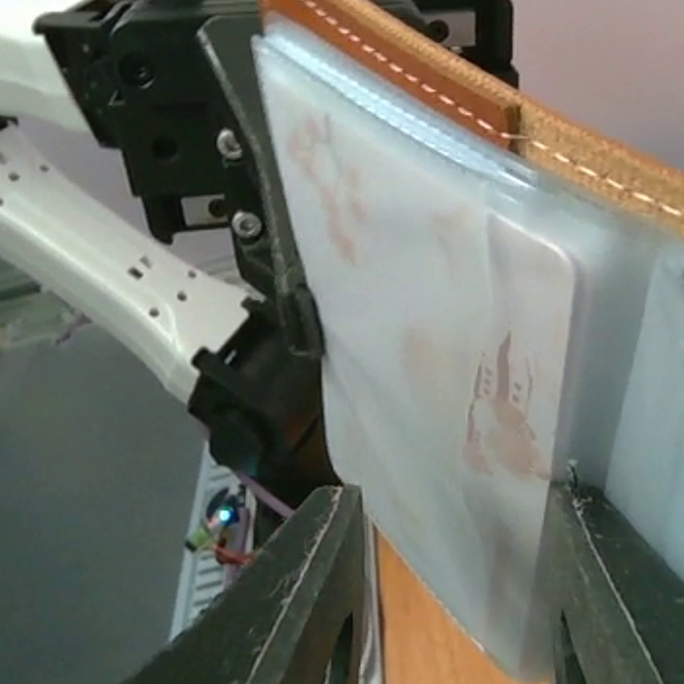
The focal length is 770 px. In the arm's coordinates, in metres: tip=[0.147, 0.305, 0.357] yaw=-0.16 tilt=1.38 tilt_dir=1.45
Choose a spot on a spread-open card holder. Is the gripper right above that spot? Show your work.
Spread-open card holder: pixel (550, 308)
Where the gripper would land: (486, 622)
Offset right in the picture ≈ 0.014 m
Offset up in the picture ≈ 0.005 m
Picture right, in the arm's axes = (cos(yaw), sin(yaw)) = (cos(-0.16), sin(-0.16)) = (0.987, -0.159)
Picture up, in the arm's axes = (-sin(yaw), cos(yaw)) = (0.159, 0.987)
Move = offset right × picture right + offset up × picture up = 0.014 × (0.987, -0.159) + 0.005 × (0.159, 0.987) = (0.015, 0.003) m
Target = tip + move = (0.147, 0.305) + (0.015, 0.003) = (0.162, 0.308) m
Length of the move = √(0.015² + 0.003²) = 0.015 m
Lined up (within 0.02 m)? 0.015 < 0.02, so yes
